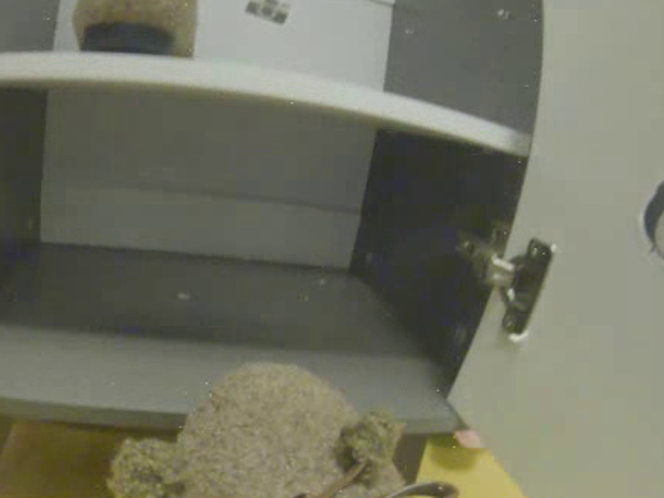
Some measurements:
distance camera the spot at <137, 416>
about 23.2 centimetres
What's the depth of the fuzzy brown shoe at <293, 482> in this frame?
about 11.7 centimetres
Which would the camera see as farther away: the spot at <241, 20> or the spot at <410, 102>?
the spot at <241, 20>
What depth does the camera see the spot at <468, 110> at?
about 36.5 centimetres
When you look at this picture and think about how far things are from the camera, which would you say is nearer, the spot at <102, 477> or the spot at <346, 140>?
the spot at <102, 477>
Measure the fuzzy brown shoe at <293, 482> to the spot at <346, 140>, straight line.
about 45.5 centimetres
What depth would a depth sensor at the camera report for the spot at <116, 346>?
about 28.8 centimetres
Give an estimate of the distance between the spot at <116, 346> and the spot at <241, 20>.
about 38.9 centimetres
